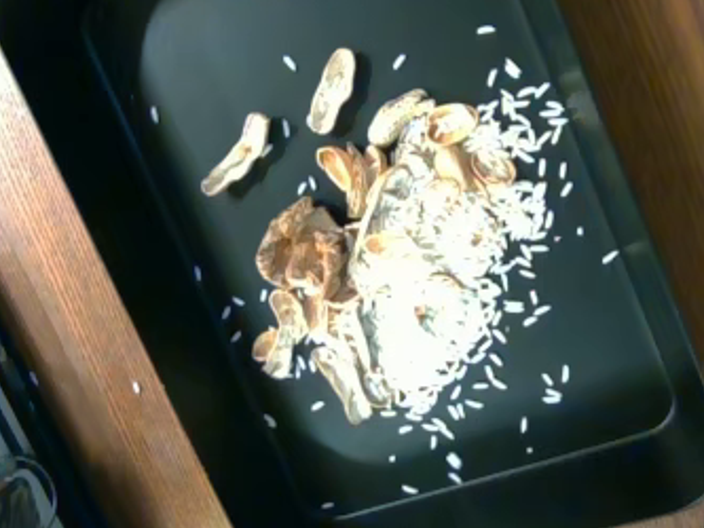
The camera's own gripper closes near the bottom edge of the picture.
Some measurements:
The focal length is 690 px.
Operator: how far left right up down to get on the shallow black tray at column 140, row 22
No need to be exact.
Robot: 10 centimeters left, then 4 centimeters up
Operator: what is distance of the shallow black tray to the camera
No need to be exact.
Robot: around 28 centimeters
